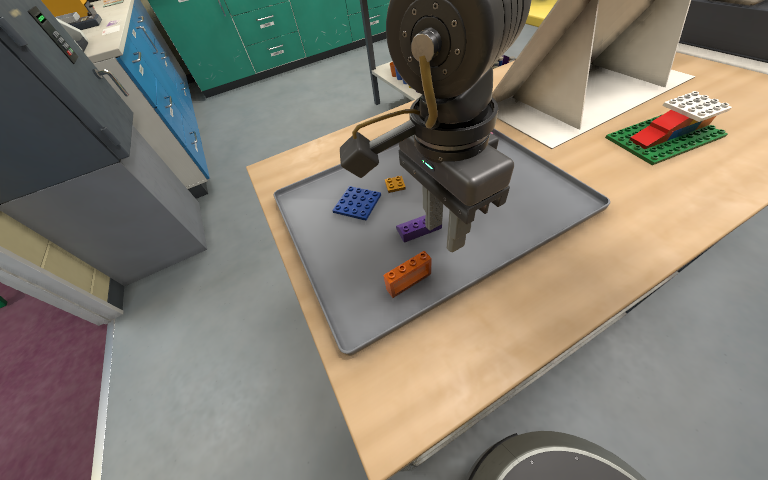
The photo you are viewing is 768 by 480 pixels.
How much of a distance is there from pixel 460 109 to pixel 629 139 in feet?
1.660

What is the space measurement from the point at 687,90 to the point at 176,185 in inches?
85.81

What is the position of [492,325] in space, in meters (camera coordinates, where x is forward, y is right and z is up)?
(0.347, 0.131, -0.103)

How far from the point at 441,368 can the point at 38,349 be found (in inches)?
82.75

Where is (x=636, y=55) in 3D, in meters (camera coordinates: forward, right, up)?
(0.632, 0.553, 0.404)

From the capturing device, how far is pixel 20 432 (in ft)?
3.873

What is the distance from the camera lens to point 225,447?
1.062 m

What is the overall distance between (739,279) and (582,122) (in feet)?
4.422

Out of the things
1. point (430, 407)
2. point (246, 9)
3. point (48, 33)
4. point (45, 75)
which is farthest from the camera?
point (246, 9)

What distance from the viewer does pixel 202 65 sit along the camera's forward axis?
2836 mm

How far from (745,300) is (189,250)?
2618mm

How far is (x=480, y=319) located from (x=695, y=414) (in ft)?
3.949

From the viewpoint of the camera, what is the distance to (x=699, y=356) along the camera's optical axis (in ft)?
3.491

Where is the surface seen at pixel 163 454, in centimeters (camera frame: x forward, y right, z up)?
(107.2, -81.9, -79.6)

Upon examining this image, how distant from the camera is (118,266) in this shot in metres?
1.505

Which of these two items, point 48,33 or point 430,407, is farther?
point 48,33

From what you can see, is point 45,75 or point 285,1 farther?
point 285,1

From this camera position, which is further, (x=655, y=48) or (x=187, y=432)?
(x=187, y=432)

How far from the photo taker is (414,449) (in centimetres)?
28.2

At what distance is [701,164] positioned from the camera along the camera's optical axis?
46.9cm

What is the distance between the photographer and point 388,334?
1.147 feet

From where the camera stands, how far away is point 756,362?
1.032 meters

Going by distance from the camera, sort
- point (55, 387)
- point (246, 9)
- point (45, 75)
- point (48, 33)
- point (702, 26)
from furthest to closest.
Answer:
point (246, 9)
point (55, 387)
point (48, 33)
point (45, 75)
point (702, 26)
